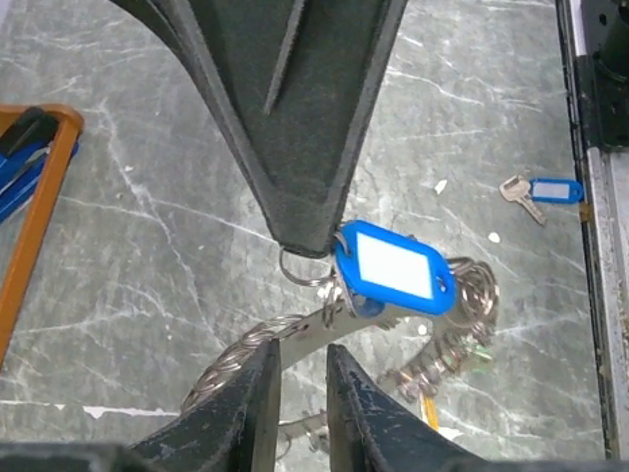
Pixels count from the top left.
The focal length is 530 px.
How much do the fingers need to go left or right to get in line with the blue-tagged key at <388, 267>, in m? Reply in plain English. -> The sideways correction needed to align the end effector with the blue-tagged key at <388, 267> is 0.020 m right.
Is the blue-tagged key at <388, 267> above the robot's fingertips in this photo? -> Yes.
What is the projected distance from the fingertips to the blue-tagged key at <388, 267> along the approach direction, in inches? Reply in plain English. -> The forward offset of the blue-tagged key at <388, 267> from the gripper's fingertips along the gripper's axis is 0.6 in.
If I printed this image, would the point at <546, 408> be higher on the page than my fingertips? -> No.
